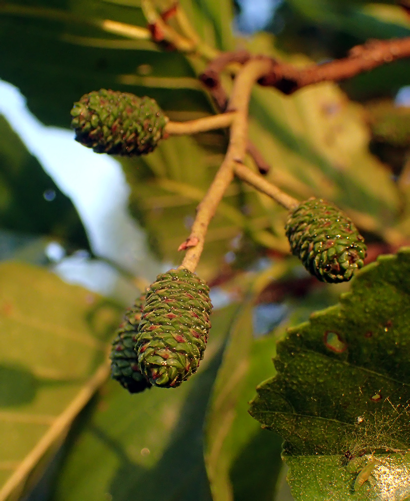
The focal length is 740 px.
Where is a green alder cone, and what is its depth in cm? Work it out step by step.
Pixel: (173, 327)
Edge pixels: (162, 387), (184, 269)
Size in pixels = √((184 − 162)² + (387 − 269)²) = 120 px
True size ≈ 1.6 cm
Depth = focal length × true size / size in pixels = 740 × 1.6 / 120 = 9.9 cm
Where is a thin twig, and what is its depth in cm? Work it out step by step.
Pixel: (229, 159)
Edge pixels: (190, 269), (257, 60)
Size in pixels = √((257 − 190)² + (269 − 60)²) = 219 px
True size ≈ 3.5 cm
Depth = focal length × true size / size in pixels = 740 × 3.5 / 219 = 11.8 cm
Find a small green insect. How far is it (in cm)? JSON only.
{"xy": [365, 473], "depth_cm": 10.6}
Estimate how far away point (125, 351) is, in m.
0.113
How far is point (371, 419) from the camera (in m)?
0.106
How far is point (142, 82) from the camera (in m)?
0.170
